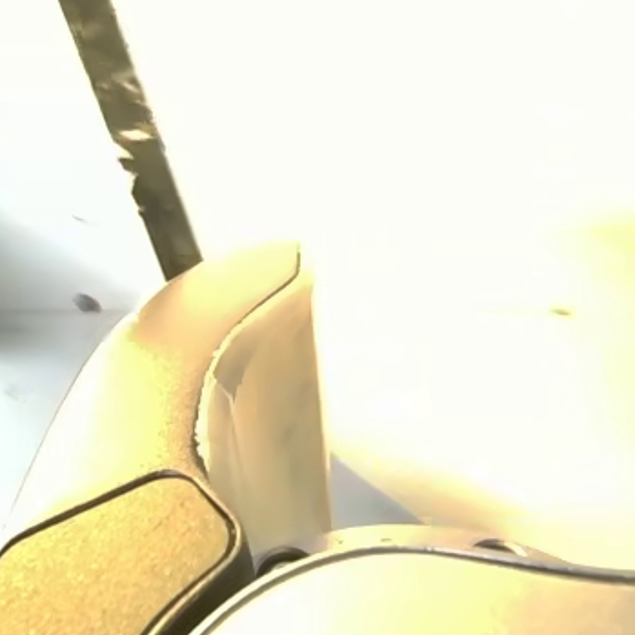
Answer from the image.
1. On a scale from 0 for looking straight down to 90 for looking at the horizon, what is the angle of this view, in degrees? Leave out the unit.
40
